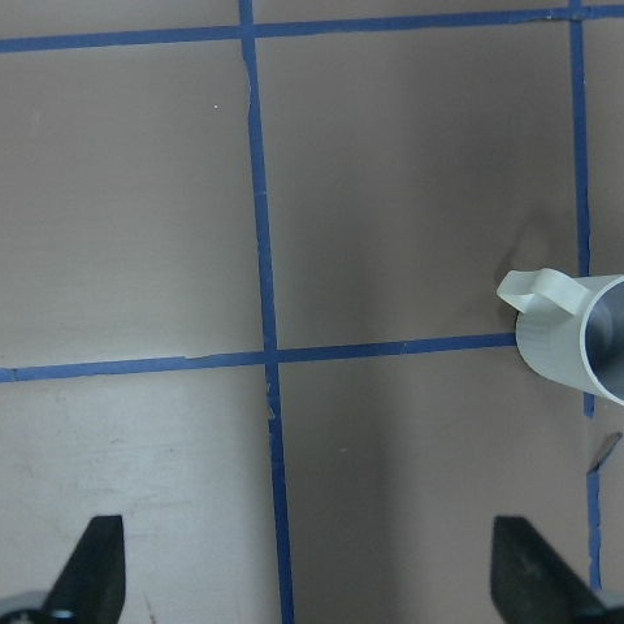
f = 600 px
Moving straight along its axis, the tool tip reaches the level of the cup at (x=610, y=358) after 0.290 meters.
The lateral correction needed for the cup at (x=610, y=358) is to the right.
